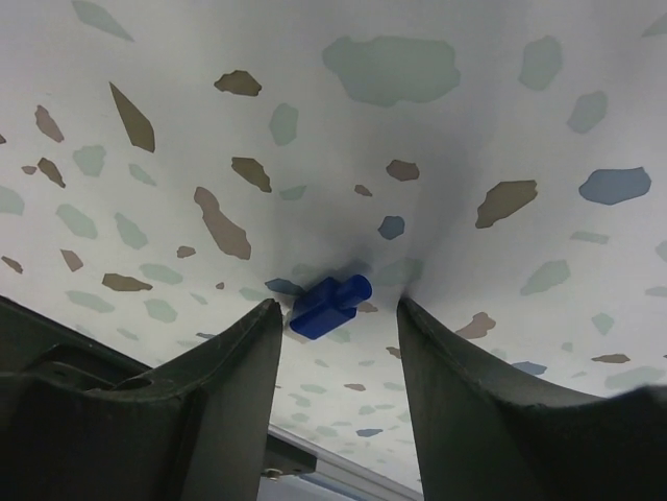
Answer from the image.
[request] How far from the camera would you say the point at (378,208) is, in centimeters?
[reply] The depth is 11.4 centimeters.
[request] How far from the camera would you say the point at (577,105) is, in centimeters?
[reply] The depth is 8.6 centimeters.
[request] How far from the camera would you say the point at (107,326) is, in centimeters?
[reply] The depth is 18.9 centimeters.
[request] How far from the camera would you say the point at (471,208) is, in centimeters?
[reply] The depth is 11.1 centimeters.
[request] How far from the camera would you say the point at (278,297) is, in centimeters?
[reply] The depth is 15.5 centimeters.
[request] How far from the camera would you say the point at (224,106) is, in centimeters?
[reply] The depth is 9.6 centimeters.
